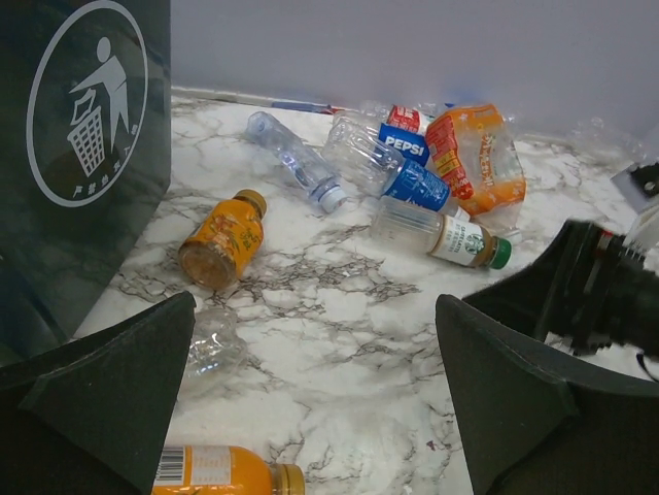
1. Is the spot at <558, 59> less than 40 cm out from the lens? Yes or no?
no
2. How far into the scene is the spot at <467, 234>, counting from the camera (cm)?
~47.9 cm
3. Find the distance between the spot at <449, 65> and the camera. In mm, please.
~635 mm
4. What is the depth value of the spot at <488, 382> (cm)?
~10.0 cm
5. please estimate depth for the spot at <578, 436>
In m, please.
~0.065 m
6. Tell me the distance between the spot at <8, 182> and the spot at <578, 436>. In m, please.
~0.259 m
